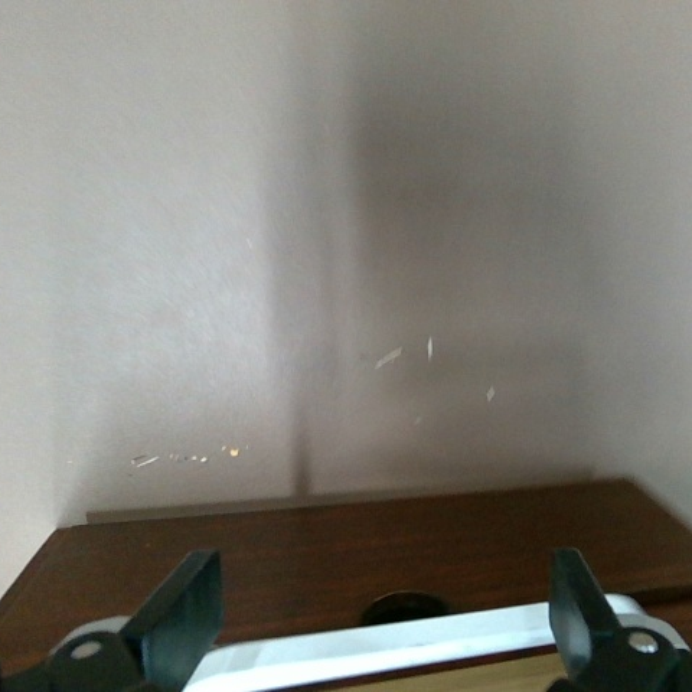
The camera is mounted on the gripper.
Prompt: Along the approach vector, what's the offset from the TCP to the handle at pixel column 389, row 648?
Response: 1.4 cm

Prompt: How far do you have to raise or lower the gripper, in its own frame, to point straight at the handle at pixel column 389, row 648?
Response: down: 3.6 cm

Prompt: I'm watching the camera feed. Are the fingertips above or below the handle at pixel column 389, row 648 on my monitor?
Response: above

